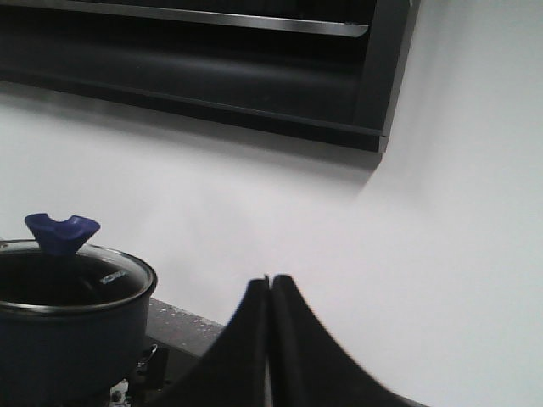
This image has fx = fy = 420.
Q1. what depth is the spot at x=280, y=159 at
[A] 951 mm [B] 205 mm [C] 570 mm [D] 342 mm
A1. [C]

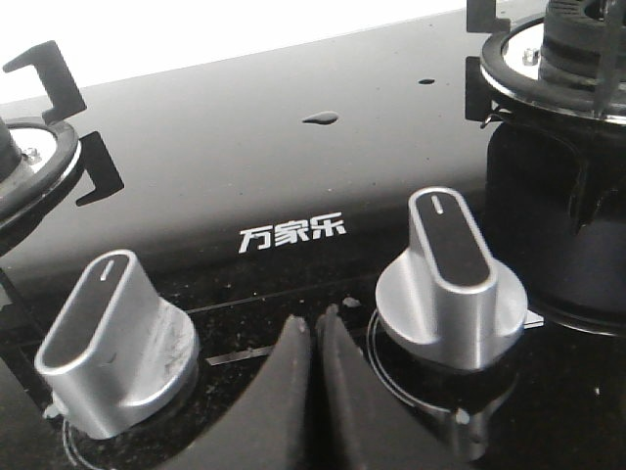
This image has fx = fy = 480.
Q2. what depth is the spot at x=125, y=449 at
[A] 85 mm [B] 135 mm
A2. [B]

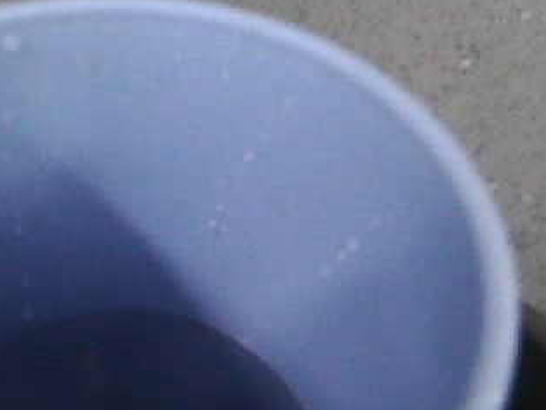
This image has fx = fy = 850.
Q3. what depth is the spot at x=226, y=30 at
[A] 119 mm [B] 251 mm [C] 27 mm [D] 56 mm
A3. [A]

